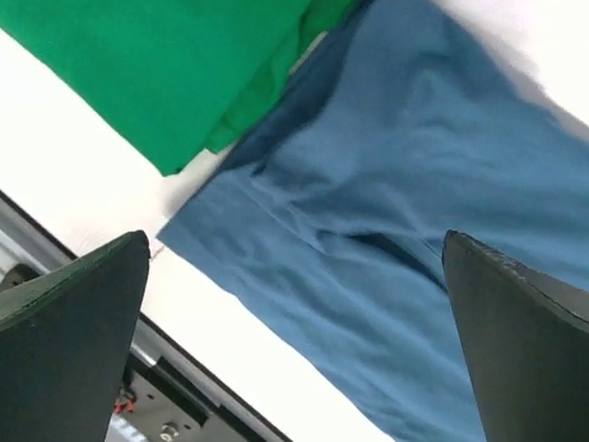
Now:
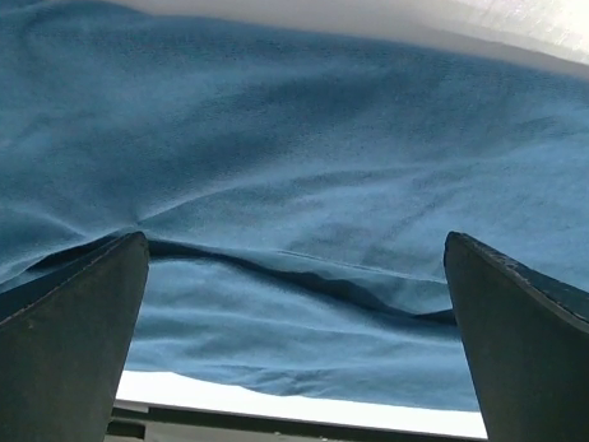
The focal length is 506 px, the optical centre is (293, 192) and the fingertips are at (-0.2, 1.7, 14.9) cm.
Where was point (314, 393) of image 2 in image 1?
out of view
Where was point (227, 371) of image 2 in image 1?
[365, 388]
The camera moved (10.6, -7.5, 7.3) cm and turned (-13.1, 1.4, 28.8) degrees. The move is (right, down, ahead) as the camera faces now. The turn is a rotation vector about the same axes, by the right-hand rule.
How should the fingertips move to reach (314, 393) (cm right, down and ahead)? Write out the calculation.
Match in image 1: out of view, so can't triangulate
Depth ≈ 27.8 cm
Right of the camera = (x − centre x) × depth ÷ focal length = (314 − 293) × 27.8 ÷ 506 = 1.2 cm
Down from the camera = (y − centre y) × depth ÷ focal length = (393 − 192) × 27.8 ÷ 506 = 11.0 cm
Offset = (right, down, depth) − fingertips = (1.2, 11.0, 27.8) − (-0.2, 1.7, 14.9) = (1.4, 9.3, 12.9) cm
Would closing now pinch that exact spot? no
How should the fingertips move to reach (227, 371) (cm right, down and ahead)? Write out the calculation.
Match in image 1: (365, 388)
Lens distortion: small
Corrected for the turn = (365, 388) rotated by (13.1, -1.4, -28.8) degrees = (403, 216)
Disparity in x = 403 − 227 = 176 px
Pixels from centre = 403 − 293 = 110 px
Depth = (focal length × move right − pixels from centre × move ahead) ÷ disparity = (506 × 10.6 − 110 × 7.3) ÷ 176 = (5363.6 − 803) ÷ 176 = 4560.6 ÷ 176 = 25.9 cm
Right of the camera = (x − centre x) × depth ÷ focal length = (227 − 293) × 25.9 ÷ 506 = -3.4 cm
Down from the camera = (y − centre y) × depth ÷ focal length = (371 − 192) × 25.9 ÷ 506 = 9.2 cm
Offset = (right, down, depth) − fingertips = (-3.4, 9.2, 25.9) − (-0.2, 1.7, 14.9) = (-3.2, 7.5, 11.0) cm
Would closing now pinch that exact spot? no
